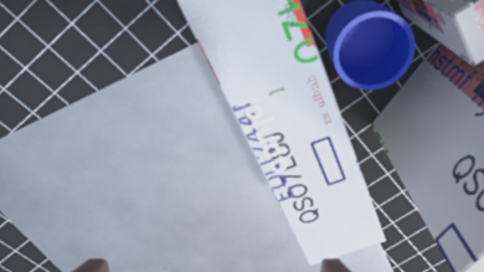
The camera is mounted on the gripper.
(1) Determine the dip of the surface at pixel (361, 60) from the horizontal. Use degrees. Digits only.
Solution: 1
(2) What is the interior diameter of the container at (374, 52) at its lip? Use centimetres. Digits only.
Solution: 3.3
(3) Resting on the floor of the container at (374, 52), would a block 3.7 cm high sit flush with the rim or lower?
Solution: no
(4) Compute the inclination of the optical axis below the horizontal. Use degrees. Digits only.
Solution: 60
